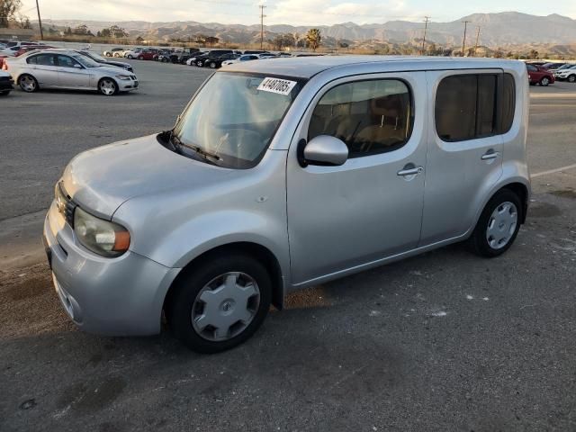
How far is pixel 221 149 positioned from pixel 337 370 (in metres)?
1.59

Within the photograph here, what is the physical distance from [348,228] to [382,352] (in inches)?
33.3

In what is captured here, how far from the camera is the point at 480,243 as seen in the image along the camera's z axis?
176 inches

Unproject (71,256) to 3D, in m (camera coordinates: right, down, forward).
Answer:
(-1.24, 0.23, 2.79)

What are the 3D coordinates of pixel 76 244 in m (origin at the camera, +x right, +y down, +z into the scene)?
(-1.23, 0.16, 2.81)

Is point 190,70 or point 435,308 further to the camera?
point 190,70

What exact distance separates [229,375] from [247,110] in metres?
1.75

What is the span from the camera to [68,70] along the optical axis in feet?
56.5

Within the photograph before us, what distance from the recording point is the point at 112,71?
1773 cm

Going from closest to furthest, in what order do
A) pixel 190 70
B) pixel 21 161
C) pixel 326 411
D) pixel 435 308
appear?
1. pixel 326 411
2. pixel 435 308
3. pixel 21 161
4. pixel 190 70

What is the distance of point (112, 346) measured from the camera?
3131 mm

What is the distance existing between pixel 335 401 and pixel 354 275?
5.36 feet

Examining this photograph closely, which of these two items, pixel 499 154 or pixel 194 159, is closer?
pixel 194 159

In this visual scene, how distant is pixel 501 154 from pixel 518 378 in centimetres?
206

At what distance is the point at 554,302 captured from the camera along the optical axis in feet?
12.5

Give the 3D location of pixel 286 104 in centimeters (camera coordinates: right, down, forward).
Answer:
(-1, -71, 311)

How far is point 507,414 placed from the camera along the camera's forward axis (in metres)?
2.62

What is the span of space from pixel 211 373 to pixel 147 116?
439 inches

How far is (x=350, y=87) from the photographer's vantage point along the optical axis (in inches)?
129

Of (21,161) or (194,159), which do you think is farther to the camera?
(21,161)

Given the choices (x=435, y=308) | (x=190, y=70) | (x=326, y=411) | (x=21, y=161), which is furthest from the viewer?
(x=190, y=70)

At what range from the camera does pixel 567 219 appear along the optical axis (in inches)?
230

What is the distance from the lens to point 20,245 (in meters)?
4.72
